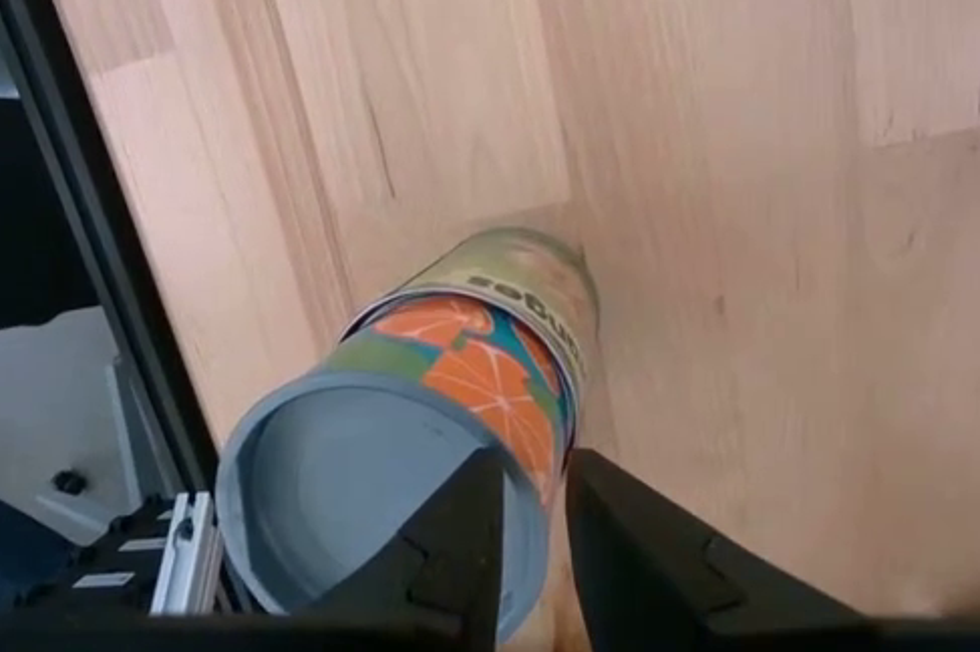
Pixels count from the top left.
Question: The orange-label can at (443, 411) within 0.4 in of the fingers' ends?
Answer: No

